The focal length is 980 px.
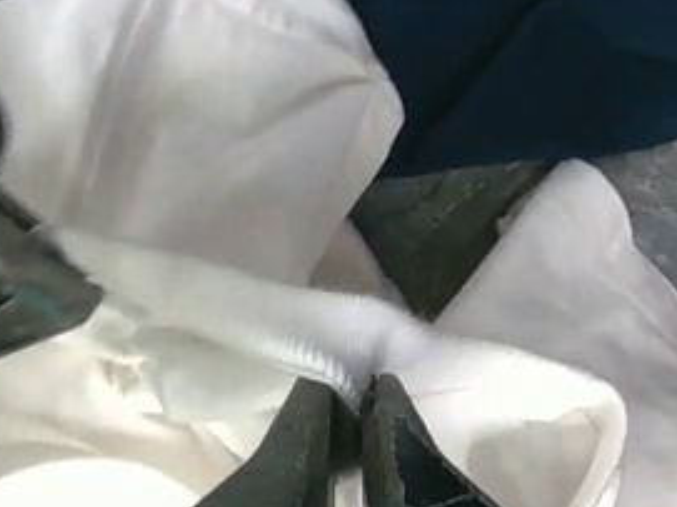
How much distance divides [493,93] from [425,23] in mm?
30

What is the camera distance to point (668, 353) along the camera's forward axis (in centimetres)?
32.0

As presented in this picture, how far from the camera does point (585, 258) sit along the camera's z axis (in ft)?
1.043

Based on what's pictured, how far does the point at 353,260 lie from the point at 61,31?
0.373ft

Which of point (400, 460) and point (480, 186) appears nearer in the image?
point (400, 460)

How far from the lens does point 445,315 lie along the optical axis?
30.7 cm

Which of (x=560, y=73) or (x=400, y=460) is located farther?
(x=560, y=73)

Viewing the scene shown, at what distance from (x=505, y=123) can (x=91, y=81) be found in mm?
126

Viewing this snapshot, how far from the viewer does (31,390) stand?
241mm

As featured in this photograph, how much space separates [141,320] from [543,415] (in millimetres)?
90

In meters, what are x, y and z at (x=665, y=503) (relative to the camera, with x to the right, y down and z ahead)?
(0.105, 0.080, 0.305)

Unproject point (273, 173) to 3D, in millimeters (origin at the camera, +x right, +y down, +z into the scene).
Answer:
(-17, -21, 264)

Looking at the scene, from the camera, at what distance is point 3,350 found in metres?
0.206

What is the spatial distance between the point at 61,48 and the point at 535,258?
0.512 ft

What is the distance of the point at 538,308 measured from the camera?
1.010 feet

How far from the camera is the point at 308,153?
26.7cm

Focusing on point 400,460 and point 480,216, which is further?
point 480,216

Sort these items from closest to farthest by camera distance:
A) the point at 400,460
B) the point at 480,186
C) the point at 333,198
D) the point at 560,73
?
the point at 400,460 < the point at 333,198 < the point at 560,73 < the point at 480,186

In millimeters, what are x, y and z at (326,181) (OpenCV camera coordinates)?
(-3, -20, 268)

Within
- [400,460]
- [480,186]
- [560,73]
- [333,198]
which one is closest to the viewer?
[400,460]

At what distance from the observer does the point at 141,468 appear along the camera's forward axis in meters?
0.236

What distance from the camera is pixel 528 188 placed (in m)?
0.335

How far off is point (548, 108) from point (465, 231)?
52 millimetres
